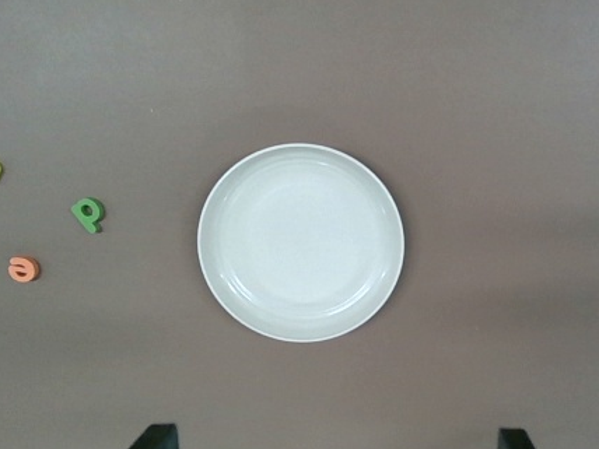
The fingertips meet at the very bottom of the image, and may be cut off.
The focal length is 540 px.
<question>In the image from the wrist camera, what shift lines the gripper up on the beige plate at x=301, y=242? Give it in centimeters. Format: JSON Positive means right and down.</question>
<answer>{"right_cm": -6.3, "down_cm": -1.6}</answer>
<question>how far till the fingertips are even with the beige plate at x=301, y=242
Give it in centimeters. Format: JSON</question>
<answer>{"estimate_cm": 38.4}</answer>
